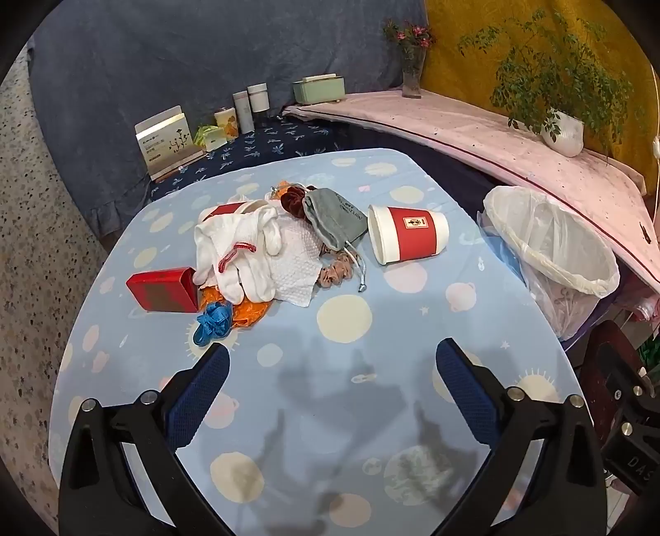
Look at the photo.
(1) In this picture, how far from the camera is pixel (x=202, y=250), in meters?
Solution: 0.242 meters
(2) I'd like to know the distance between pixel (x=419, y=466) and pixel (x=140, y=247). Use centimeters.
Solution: 53.1 centimeters
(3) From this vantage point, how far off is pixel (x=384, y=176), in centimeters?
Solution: 43.6 centimeters
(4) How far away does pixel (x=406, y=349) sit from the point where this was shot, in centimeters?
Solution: 20.9 centimeters
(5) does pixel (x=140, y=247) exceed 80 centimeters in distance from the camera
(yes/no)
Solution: no
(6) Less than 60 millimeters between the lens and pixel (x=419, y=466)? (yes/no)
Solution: no
